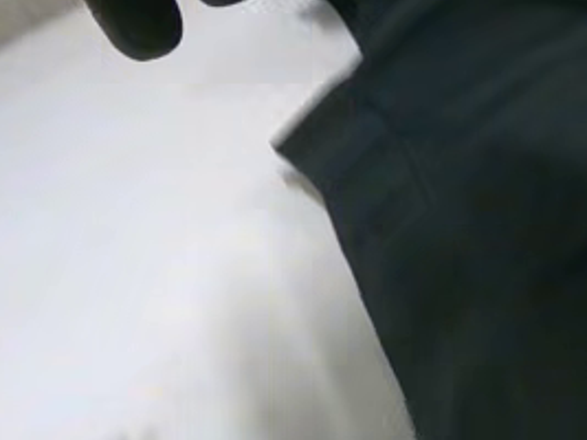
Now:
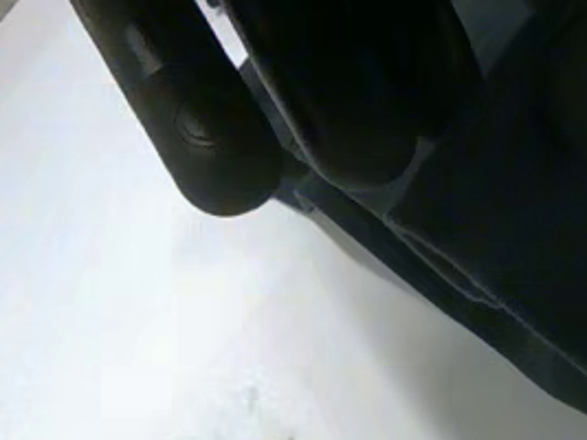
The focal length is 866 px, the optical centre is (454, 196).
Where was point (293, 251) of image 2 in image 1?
[329, 249]
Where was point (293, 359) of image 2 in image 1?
[297, 341]
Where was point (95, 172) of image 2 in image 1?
[168, 130]
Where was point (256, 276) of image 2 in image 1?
[287, 260]
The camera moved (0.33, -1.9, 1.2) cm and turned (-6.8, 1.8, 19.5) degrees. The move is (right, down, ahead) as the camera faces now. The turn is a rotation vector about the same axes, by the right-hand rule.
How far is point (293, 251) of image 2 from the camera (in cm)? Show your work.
In image 1: (329, 249)
Lens distortion: small
Corrected for the turn = (329, 249) rotated by (6.8, -1.8, -19.5) degrees = (310, 191)
Shift in y = 191 - 251 = -60 px
Pixels from centre = 191 - 196 = -5 px
Depth = (focal length * move down - pixels from centre * move ahead) / shift = (866 * (-1.9) - (-5) * 1.2) / (-60) = (-1645.4 - (-6)) / (-60) = -1639.4 / (-60) = 27.3 cm
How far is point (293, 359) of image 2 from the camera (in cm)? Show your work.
In image 1: (297, 341)
Lens distortion: small
Corrected for the turn = (297, 341) rotated by (6.8, -1.8, -19.5) degrees = (312, 287)
Shift in y = 287 - 359 = -72 px
Pixels from centre = 287 - 196 = 91 px
Depth = (focal length * move down - pixels from centre * move ahead) / shift = (866 * (-1.9) - 91 * 1.2) / (-72) = (-1645.4 - 109.2) / (-72) = -1754.6 / (-72) = 24.4 cm
